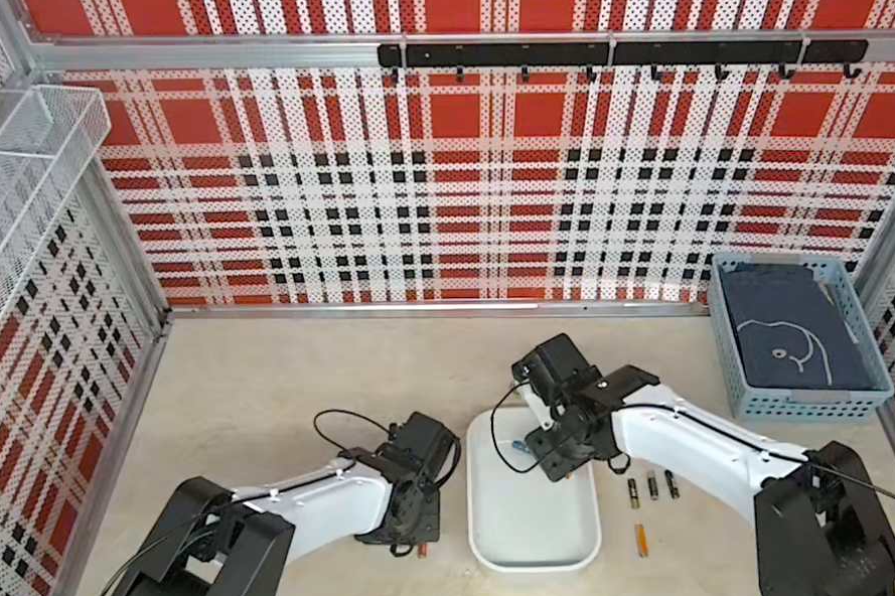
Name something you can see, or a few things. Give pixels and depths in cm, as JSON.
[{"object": "black hook rail", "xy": [852, 52], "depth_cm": 90.3}, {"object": "dark blue cloth in basket", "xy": [789, 331], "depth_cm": 108.5}]
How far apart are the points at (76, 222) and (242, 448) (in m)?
0.40
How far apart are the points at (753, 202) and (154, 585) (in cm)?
99.4
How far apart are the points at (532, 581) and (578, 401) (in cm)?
31.0
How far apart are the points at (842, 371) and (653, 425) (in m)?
0.54
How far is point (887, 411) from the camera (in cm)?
115.6
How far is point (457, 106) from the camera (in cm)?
100.4
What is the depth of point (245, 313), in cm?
127.8
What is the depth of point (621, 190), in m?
1.12
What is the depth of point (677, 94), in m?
0.99
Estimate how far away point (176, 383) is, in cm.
115.6
